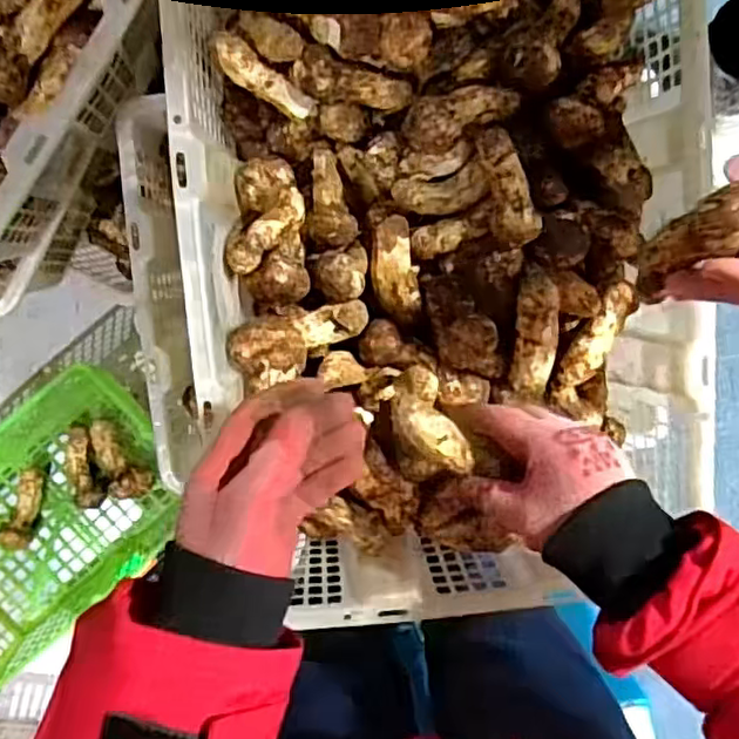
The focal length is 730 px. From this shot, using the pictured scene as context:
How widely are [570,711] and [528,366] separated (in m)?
0.319

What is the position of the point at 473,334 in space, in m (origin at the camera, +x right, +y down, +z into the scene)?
(0.075, -0.025, 0.525)

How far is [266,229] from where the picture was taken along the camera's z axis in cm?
51.6

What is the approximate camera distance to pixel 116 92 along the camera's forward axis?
0.577 meters

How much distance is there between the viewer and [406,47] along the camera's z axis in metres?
0.511

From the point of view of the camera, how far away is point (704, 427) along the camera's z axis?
0.510 meters

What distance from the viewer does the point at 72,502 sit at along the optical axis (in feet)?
2.829

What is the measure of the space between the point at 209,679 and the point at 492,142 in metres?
0.375

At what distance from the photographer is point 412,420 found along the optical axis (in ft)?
1.561

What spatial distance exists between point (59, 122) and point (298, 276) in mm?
188

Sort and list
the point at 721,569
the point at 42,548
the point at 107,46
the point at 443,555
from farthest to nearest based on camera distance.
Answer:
the point at 42,548
the point at 443,555
the point at 107,46
the point at 721,569

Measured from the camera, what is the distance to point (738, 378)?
121.0 centimetres

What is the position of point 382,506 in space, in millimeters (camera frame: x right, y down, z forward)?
(11, 107, 566)

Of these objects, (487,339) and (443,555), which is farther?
(443,555)

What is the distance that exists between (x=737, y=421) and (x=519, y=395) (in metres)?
0.827

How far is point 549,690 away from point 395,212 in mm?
442

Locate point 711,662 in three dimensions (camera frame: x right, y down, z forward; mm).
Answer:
(169, 144, 358)

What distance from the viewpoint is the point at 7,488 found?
0.884 metres

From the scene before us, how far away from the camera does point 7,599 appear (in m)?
0.897

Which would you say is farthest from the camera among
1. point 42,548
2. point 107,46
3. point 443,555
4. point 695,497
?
point 42,548

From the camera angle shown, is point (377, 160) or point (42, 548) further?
point (42, 548)

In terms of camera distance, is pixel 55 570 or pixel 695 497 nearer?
pixel 695 497

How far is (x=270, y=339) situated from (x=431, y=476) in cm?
16.3
